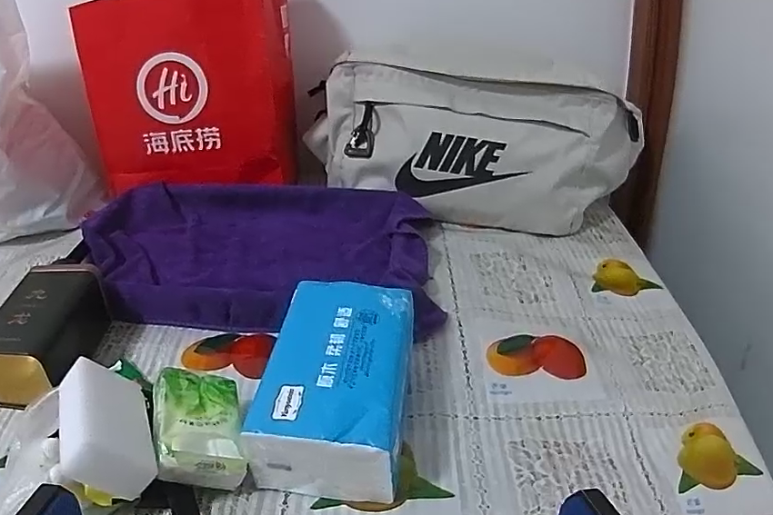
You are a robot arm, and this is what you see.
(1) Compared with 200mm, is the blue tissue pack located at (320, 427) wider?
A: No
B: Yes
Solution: A
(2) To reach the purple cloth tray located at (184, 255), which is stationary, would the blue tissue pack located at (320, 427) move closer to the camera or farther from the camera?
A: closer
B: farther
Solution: B
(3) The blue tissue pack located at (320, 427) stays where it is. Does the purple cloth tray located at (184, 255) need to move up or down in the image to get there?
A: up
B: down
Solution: B
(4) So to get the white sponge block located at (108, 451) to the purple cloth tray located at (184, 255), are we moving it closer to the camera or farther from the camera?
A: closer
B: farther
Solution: B
